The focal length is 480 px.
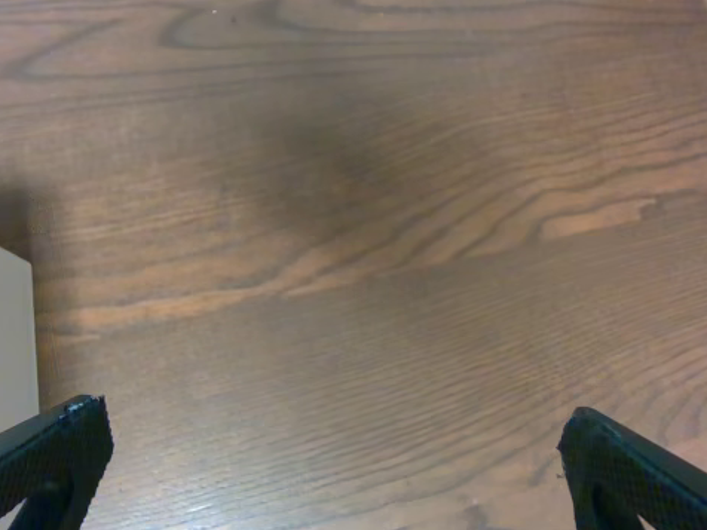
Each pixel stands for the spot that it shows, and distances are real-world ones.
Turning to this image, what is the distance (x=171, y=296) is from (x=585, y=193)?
0.36 m

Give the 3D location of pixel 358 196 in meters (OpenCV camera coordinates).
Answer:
(0.004, -0.058, 0.408)

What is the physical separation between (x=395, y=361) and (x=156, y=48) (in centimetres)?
34.6

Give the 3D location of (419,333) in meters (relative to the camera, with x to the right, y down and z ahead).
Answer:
(0.051, 0.054, 0.382)

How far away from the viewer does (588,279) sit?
41.2 cm

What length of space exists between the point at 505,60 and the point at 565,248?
0.629ft

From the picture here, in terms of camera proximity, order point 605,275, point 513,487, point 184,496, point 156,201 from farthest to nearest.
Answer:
point 605,275 > point 156,201 > point 513,487 > point 184,496

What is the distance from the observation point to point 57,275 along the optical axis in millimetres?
360

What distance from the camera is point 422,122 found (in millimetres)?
436

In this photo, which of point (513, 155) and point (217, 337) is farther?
point (513, 155)

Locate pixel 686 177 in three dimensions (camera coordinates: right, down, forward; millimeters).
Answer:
(306, -80, 453)

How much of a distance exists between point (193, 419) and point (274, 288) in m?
0.11

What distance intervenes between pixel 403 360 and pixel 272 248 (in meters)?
0.14

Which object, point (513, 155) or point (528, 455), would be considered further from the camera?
point (513, 155)

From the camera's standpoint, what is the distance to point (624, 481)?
3.10 inches

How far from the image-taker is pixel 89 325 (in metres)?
0.35

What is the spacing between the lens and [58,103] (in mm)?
398

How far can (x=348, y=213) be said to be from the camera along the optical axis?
403 mm

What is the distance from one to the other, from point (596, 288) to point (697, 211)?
130mm

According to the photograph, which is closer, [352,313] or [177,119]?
[352,313]

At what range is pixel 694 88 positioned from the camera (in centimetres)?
48.3

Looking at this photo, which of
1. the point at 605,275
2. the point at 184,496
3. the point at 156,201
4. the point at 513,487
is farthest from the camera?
the point at 605,275

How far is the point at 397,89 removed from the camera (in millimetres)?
442
